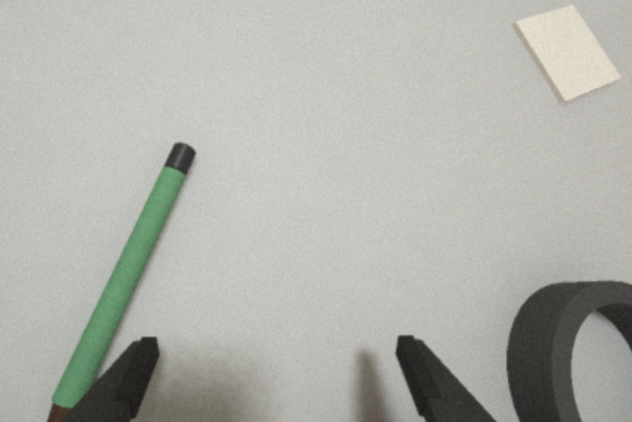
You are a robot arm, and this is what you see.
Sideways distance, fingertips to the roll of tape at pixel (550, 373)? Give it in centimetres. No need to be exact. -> 12cm right
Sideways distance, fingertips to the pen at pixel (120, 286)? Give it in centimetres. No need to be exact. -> 6cm left
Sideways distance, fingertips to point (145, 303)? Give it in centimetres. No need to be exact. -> 5cm left
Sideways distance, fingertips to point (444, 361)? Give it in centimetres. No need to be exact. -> 8cm right
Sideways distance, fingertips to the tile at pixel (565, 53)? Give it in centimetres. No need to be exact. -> 20cm right
